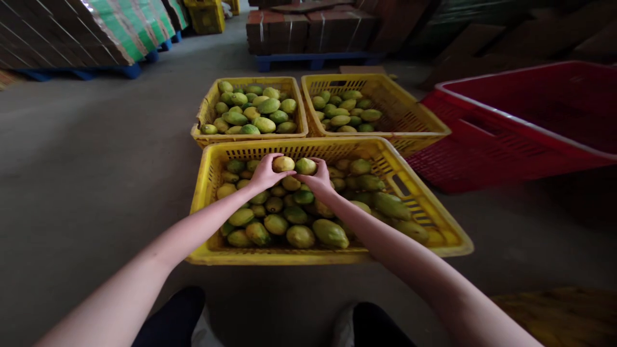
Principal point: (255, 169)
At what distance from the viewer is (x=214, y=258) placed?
0.844ft

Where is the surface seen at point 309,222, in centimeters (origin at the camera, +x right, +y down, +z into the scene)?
(15.0, 19.6, 42.4)

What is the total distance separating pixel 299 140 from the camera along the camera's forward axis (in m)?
0.42

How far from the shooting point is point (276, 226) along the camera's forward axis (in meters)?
0.39

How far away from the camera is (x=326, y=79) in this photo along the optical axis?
66.3 cm

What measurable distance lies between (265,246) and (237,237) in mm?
78

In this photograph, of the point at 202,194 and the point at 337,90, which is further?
the point at 337,90

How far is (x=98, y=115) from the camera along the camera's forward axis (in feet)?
3.35

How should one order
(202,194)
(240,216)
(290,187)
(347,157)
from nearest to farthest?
(202,194) → (240,216) → (290,187) → (347,157)

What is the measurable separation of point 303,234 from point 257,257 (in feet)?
0.44

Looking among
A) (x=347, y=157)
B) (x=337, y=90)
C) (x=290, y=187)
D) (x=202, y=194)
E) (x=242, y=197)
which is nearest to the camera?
(x=242, y=197)

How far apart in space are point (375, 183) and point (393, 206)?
0.08m

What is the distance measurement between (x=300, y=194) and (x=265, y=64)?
1436 mm

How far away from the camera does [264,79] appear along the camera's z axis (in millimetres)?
681

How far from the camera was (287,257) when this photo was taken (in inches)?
10.24

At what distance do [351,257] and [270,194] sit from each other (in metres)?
0.28

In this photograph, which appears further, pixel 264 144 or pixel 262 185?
pixel 264 144

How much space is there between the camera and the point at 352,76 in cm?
66.0

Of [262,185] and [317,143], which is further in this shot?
[317,143]

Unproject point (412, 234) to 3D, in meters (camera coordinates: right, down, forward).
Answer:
(0.306, 0.166, 0.298)

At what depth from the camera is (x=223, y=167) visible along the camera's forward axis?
52.7 centimetres

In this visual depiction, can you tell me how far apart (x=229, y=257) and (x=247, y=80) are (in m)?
0.85

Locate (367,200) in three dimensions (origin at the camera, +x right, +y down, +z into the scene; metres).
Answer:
(0.298, 0.109, 0.406)
